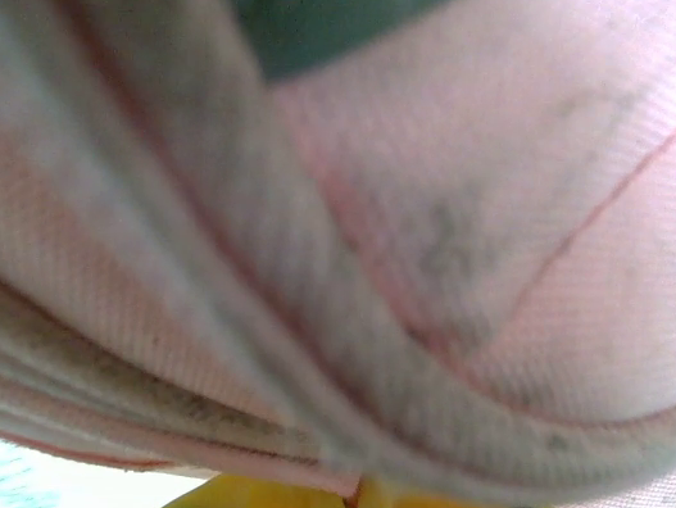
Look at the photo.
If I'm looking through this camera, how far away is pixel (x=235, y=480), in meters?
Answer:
I'd estimate 0.071 m.
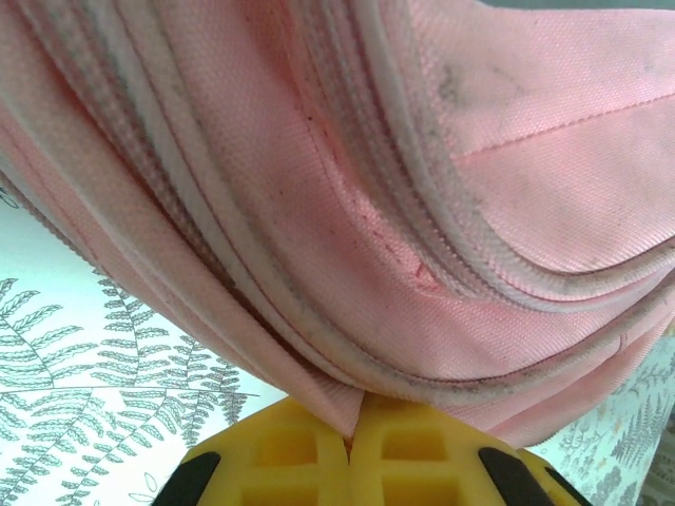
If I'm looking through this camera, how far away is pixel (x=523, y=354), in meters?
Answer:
I'd estimate 0.091 m.
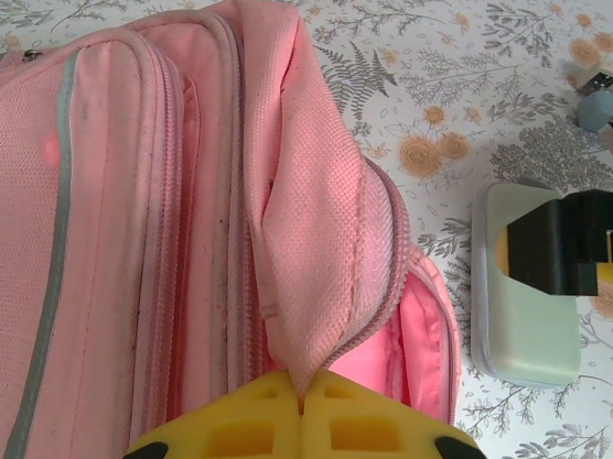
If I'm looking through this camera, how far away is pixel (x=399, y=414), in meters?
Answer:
I'd estimate 0.071 m.
